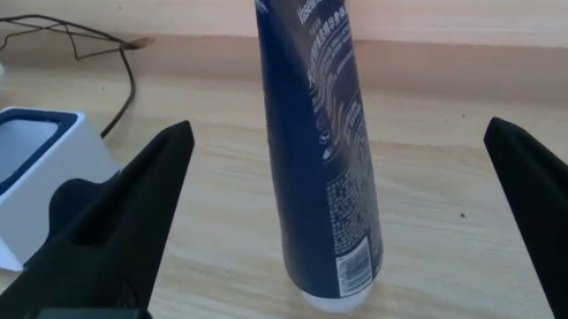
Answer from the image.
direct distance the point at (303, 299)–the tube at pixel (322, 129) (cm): 14
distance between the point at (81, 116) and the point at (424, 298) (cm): 28
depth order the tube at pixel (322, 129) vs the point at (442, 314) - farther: point at (442, 314)
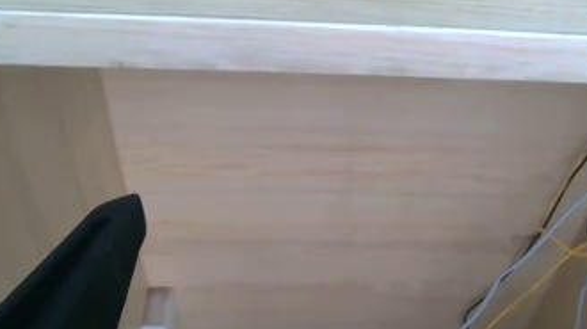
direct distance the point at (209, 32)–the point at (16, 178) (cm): 34
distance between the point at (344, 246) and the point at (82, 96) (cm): 45
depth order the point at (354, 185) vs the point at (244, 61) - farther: point at (354, 185)
